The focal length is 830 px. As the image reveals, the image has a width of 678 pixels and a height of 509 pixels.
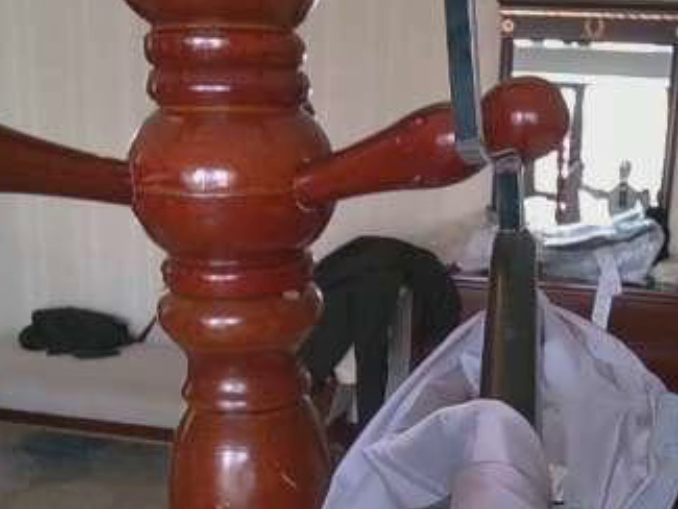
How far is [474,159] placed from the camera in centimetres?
28.3

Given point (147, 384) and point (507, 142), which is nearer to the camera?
point (507, 142)

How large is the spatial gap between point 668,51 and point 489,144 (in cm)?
314.2

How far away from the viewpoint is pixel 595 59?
3.163 metres

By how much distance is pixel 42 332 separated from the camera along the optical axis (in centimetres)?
373.9

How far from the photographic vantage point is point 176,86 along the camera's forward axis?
1.136 ft

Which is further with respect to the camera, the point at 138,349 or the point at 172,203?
the point at 138,349

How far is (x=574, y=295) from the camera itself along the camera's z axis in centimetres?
283.3

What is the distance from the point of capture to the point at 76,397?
3.201 m

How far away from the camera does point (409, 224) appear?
3458 mm

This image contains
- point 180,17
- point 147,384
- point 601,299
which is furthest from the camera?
point 147,384

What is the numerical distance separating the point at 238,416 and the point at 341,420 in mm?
2648

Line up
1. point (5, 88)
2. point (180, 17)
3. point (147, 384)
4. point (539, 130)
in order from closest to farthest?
point (539, 130)
point (180, 17)
point (147, 384)
point (5, 88)

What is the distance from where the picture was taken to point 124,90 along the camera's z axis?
379.7cm

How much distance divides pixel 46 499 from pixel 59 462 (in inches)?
13.97

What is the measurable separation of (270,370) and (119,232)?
11.940 ft

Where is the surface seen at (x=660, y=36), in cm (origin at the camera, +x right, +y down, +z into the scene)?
(122.6, -83.3, 308.4)

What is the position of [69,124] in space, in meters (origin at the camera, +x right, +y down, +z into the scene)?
(-1.170, -0.564, 3.889)

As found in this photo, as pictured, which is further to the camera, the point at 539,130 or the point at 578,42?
the point at 578,42

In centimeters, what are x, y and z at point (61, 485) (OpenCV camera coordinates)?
(-104.9, 88.6, 322.0)

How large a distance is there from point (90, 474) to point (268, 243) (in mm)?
3223

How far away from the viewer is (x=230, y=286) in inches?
14.10

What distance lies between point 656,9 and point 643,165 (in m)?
0.583
